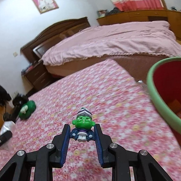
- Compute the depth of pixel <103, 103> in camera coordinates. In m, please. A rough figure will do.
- 0.23m
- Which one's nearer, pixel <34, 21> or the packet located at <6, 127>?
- The packet located at <6, 127>
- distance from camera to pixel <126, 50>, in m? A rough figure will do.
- 0.65m
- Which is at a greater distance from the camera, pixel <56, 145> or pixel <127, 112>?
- Pixel <127, 112>
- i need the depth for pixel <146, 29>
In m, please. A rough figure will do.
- 0.84m
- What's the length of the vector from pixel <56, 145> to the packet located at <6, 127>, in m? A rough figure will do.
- 0.17m
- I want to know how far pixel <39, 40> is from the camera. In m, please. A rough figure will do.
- 1.75m
